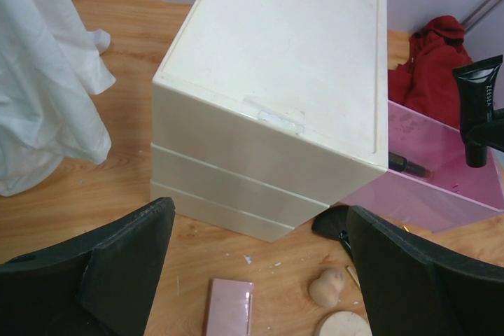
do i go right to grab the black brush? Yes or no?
Yes
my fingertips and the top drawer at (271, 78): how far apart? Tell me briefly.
approx 10.8 cm
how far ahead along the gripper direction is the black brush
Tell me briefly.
14.4 cm.
